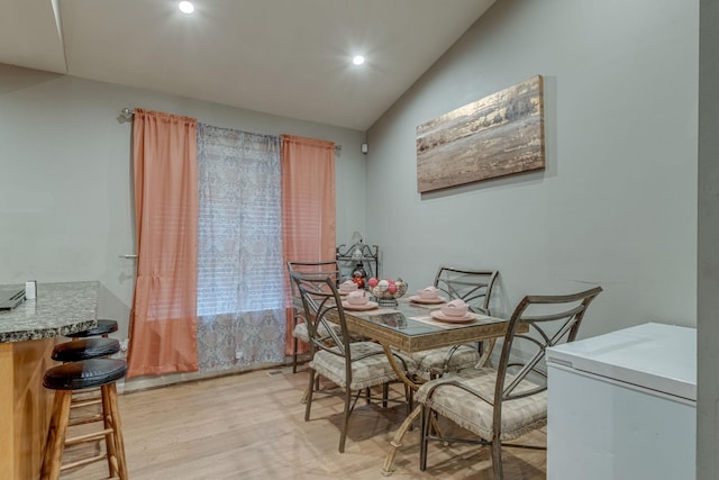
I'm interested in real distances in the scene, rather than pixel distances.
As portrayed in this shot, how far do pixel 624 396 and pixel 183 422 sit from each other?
261cm

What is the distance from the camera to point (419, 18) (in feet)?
9.02

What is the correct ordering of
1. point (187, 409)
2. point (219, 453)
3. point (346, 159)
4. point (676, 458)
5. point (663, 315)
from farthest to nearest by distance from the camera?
point (346, 159), point (187, 409), point (219, 453), point (663, 315), point (676, 458)

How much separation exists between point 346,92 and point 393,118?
0.56 meters

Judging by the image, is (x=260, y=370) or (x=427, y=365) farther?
(x=260, y=370)

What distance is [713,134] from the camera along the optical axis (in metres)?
0.65

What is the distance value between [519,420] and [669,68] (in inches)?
71.6

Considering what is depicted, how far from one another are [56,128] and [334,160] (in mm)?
2353

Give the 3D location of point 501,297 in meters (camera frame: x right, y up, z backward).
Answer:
(1.02, -0.41, -2.72)

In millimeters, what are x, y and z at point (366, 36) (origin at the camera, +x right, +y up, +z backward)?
(55, 1537, -2873)

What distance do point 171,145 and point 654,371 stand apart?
3452 millimetres

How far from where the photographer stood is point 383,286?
2447mm

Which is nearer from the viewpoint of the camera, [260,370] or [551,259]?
[551,259]

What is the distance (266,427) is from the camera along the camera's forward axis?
8.32 ft

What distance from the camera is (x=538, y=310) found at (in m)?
2.48

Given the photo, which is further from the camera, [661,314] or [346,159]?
[346,159]

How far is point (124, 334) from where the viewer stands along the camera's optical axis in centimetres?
311

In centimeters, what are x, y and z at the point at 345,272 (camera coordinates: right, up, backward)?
(-15, -36, -414)

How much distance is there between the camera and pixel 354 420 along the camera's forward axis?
2627mm

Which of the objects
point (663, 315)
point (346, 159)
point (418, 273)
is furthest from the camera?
point (346, 159)

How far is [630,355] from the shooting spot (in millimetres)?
1322

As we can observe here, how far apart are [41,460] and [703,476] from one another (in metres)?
2.35

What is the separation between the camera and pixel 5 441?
1.15 meters
